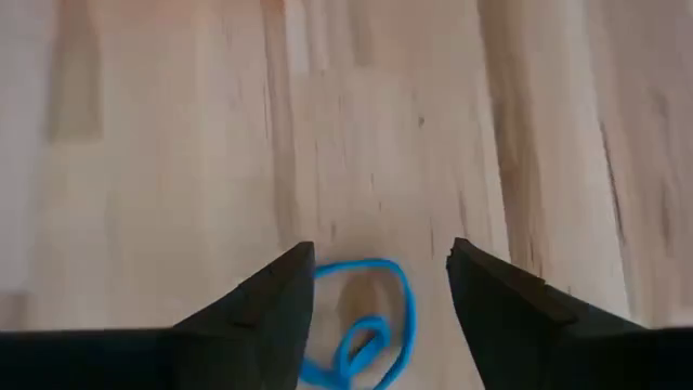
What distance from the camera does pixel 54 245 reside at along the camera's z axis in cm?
16.7

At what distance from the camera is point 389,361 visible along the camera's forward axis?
14.8 cm

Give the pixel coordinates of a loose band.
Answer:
(363, 324)

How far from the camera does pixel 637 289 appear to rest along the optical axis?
14.2 centimetres

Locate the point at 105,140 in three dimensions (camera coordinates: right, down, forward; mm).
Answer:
(-120, -27, 169)

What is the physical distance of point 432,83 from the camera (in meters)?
0.156

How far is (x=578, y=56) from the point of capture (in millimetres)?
152

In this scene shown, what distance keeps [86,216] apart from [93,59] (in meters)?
0.078

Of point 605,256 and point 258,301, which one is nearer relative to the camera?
point 258,301

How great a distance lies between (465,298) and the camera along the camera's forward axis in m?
0.092

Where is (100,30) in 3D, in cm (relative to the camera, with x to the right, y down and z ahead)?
(-12.6, -8.3, 17.4)

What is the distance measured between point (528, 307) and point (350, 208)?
0.097 meters

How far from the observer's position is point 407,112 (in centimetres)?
15.6

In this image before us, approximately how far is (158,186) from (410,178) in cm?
11.7

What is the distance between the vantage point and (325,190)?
157 millimetres

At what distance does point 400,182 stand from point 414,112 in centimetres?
3.2

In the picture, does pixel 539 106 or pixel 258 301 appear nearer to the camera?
pixel 258 301

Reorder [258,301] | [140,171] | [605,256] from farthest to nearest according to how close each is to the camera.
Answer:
[140,171], [605,256], [258,301]
